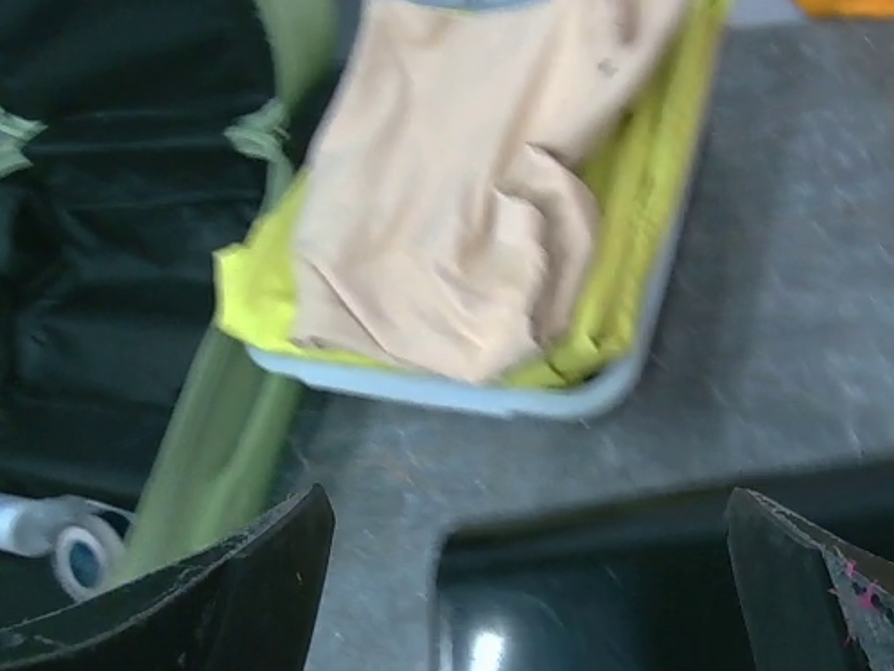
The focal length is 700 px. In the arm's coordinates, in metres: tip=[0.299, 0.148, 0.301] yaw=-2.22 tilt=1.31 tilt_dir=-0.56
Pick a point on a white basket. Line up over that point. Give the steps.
White basket: at (589, 399)
Going straight down, the gripper lands at: (631, 593)
Offset right in the image ≈ -0.028 m
Offset up in the image ≈ 0.110 m
Image right, in the arm's axes = (cos(yaw), sin(yaw)) = (cos(-2.22), sin(-2.22)) = (-0.605, -0.797)
Image up, in the arm's axes = (-sin(yaw), cos(yaw)) = (0.797, -0.605)
Move = offset right × image right + offset up × image up = -0.028 × (-0.605, -0.797) + 0.110 × (0.797, -0.605) = (0.105, -0.044) m
Target = tip + move = (0.299, 0.148) + (0.105, -0.044) = (0.404, 0.104) m
Distance to move = √(0.105² + (-0.044)²) = 0.114 m
Lined up before the move (within 0.02 m)? 0.114 ≥ 0.02, so no
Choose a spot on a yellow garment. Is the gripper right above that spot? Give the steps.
Yellow garment: at (638, 173)
Going straight down, the gripper lands at: (631, 593)
Offset right in the image ≈ 0.009 m
Offset up in the image ≈ 0.233 m
Image right, in the arm's axes = (cos(yaw), sin(yaw)) = (cos(-2.22), sin(-2.22)) = (-0.605, -0.797)
Image up, in the arm's axes = (-sin(yaw), cos(yaw)) = (0.797, -0.605)
Move = offset right × image right + offset up × image up = 0.009 × (-0.605, -0.797) + 0.233 × (0.797, -0.605) = (0.180, -0.148) m
Target = tip + move = (0.299, 0.148) + (0.180, -0.148) = (0.479, 0.000) m
Distance to move = √(0.180² + (-0.148)²) = 0.233 m
Lined up (within 0.02 m)? 0.233 ≥ 0.02, so no
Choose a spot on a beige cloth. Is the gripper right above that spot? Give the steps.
Beige cloth: at (446, 235)
Going straight down, the gripper lands at: (631, 593)
Offset right in the image ≈ -0.098 m
Offset up in the image ≈ 0.207 m
Image right, in the arm's axes = (cos(yaw), sin(yaw)) = (cos(-2.22), sin(-2.22)) = (-0.605, -0.797)
Image up, in the arm's axes = (-sin(yaw), cos(yaw)) = (0.797, -0.605)
Move = offset right × image right + offset up × image up = -0.098 × (-0.605, -0.797) + 0.207 × (0.797, -0.605) = (0.224, -0.047) m
Target = tip + move = (0.299, 0.148) + (0.224, -0.047) = (0.523, 0.101) m
Distance to move = √(0.224² + (-0.047)²) = 0.229 m
Lined up (within 0.02 m)? 0.229 ≥ 0.02, so no
